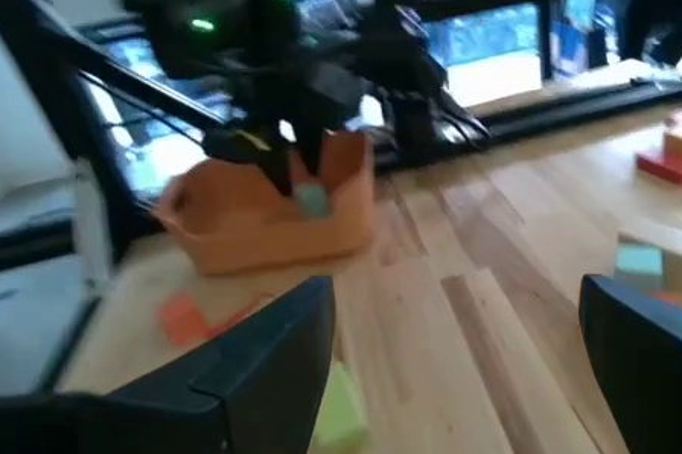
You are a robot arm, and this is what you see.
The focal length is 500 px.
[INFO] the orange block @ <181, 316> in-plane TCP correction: left 7.8 inches, down 6.4 inches
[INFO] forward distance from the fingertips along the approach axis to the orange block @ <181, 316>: 9.6 inches
